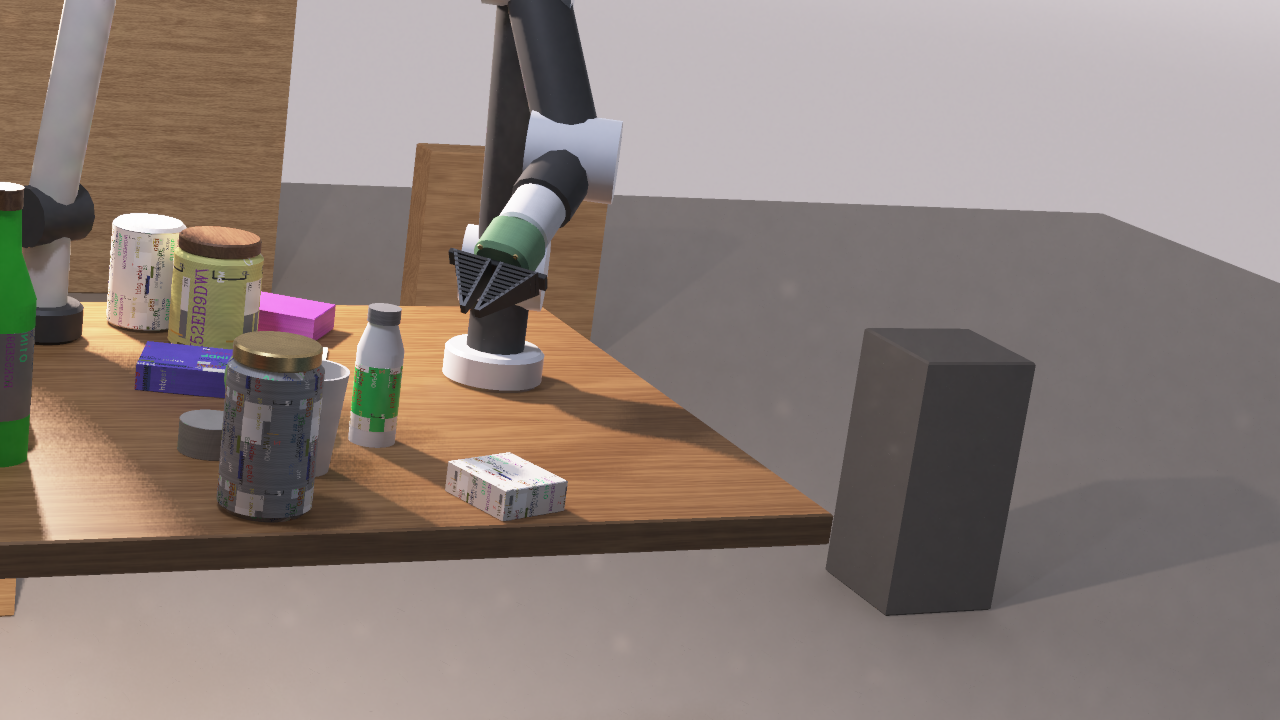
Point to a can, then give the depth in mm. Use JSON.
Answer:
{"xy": [142, 271], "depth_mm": 2222}

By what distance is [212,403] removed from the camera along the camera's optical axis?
205.0cm

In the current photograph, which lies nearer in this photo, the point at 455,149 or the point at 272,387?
the point at 272,387

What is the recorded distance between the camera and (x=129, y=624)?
3.400m

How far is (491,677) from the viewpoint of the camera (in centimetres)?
338.6

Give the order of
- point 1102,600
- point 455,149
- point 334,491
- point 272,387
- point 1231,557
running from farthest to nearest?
point 455,149, point 1231,557, point 1102,600, point 334,491, point 272,387

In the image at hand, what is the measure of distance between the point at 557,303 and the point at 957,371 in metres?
1.530

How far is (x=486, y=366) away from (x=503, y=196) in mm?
175

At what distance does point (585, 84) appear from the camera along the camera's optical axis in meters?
2.020

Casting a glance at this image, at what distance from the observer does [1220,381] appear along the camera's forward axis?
19.133ft

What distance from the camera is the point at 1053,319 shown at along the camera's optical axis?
628.4 centimetres

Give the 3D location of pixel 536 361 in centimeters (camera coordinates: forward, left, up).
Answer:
(221.8, 10.5, -0.2)

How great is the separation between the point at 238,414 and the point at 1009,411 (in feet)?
7.546

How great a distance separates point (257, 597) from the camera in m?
3.568

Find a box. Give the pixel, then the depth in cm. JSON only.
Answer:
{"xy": [506, 486], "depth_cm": 184.6}

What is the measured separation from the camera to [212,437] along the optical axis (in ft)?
6.198

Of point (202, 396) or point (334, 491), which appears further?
point (202, 396)

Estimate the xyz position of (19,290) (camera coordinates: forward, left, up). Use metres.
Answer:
(1.782, 0.504, 0.056)

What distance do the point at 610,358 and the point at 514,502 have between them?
1.830 ft
